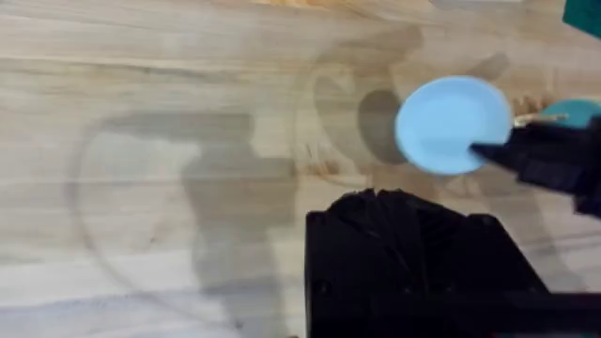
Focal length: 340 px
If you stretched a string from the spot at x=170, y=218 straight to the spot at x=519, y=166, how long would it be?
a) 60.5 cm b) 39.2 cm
b
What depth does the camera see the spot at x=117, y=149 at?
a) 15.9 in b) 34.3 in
a
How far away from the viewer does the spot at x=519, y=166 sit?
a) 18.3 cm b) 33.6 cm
b
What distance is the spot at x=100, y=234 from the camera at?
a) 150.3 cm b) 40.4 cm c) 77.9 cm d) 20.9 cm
b
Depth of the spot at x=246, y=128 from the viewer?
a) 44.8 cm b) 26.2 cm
a
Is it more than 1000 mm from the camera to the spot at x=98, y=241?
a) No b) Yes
a
